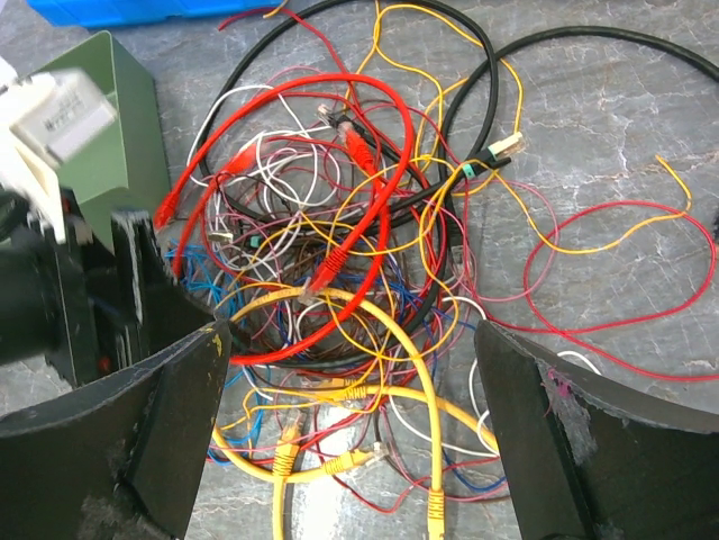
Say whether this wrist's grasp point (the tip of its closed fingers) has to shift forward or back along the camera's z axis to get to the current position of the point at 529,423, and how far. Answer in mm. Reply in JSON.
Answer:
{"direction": "back", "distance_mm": 44}

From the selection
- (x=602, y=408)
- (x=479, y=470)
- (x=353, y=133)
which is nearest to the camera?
(x=602, y=408)

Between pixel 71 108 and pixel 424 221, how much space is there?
21.0 cm

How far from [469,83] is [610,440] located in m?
0.33

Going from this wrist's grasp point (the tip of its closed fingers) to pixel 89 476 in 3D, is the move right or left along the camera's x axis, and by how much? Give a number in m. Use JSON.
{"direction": "left", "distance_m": 0.043}

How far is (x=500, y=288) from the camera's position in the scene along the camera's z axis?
29.7 centimetres

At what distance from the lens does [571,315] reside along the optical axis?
0.916 feet

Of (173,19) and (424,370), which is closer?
(424,370)

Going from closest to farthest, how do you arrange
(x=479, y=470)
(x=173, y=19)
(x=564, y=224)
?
(x=479, y=470)
(x=564, y=224)
(x=173, y=19)

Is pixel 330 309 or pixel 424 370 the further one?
pixel 330 309

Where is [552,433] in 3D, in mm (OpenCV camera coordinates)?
(42, 35, 93)

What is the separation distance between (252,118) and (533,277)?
11.22 inches

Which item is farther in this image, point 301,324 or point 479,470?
point 301,324

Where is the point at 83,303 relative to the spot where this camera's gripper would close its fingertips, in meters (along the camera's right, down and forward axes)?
(-0.126, -0.006, 0.054)

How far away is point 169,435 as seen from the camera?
0.336 ft

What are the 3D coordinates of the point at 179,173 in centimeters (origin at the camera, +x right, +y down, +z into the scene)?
(-16.9, -9.2, 41.5)

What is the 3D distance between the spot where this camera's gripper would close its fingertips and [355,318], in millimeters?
156

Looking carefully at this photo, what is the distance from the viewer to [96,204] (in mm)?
348

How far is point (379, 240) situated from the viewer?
289 mm

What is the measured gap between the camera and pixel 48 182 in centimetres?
18.8

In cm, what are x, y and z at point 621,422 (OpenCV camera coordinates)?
(4.2, 2.4, 6.9)

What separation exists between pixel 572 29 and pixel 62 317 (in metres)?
0.39

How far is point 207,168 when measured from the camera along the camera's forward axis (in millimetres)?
405

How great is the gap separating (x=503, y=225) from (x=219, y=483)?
27.4 centimetres

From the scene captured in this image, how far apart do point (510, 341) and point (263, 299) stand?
0.731 feet

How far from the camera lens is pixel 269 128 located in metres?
0.40

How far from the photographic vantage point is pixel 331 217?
34.3cm
